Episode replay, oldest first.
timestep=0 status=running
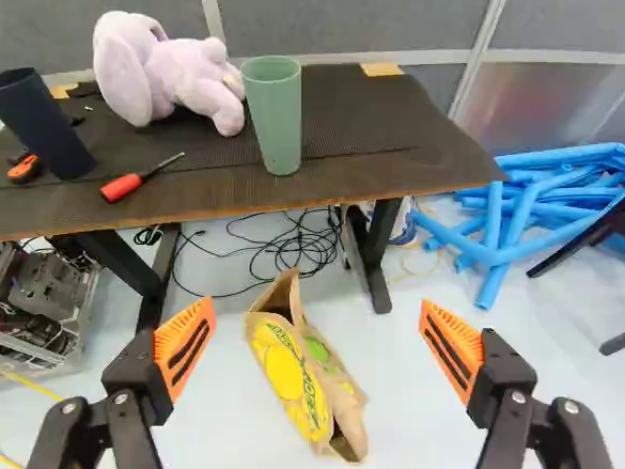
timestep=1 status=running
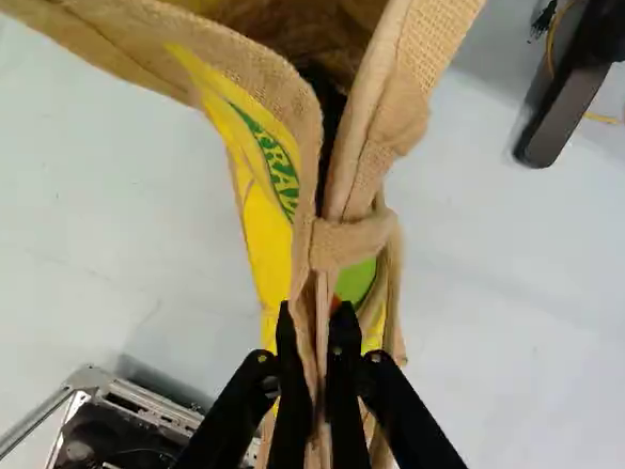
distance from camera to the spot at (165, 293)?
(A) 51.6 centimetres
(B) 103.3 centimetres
(A)
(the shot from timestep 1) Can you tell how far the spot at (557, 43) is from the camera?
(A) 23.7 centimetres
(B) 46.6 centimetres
(B)
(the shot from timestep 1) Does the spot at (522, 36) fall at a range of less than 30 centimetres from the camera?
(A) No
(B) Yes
(A)
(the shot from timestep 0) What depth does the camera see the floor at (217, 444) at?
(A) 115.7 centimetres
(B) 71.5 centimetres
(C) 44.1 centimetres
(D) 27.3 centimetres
(B)
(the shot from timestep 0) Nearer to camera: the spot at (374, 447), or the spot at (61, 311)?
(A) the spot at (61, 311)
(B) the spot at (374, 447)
(B)
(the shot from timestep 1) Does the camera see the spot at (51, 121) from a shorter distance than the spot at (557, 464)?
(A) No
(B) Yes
(B)
